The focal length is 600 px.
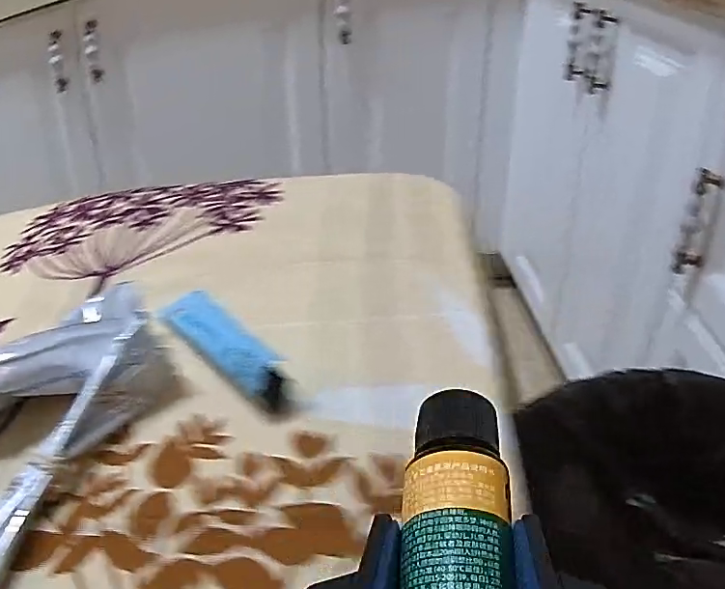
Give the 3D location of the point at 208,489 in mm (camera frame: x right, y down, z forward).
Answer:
(-49, 57, 171)

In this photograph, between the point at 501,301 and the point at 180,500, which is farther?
the point at 501,301

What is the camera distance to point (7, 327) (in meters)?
0.254

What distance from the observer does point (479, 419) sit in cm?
12.8

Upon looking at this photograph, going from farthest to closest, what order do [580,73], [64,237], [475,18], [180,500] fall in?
[475,18] → [580,73] → [64,237] → [180,500]

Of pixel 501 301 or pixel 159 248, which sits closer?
pixel 159 248

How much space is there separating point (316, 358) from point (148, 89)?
3.087 feet

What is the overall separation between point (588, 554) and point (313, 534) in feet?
0.689

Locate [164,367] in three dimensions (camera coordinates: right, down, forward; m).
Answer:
(-0.077, 0.026, 0.219)

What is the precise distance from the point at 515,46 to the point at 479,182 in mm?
291

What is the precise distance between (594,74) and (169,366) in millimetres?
694

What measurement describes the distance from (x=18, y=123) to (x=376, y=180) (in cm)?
95.5

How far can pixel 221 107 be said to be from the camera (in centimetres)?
102.6

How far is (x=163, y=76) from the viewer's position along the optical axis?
0.973m

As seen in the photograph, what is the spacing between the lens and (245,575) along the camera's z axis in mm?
146

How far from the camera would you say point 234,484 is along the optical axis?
172mm

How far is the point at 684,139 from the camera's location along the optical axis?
1.783 feet

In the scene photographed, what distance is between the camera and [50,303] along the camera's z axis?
0.871 ft

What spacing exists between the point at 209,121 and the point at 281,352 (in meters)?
0.921

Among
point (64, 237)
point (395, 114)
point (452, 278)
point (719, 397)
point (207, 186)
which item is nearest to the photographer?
point (452, 278)

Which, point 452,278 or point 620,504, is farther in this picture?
point 620,504

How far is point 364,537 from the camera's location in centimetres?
15.2

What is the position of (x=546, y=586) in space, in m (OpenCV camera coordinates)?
(0.029, 0.047, 0.085)
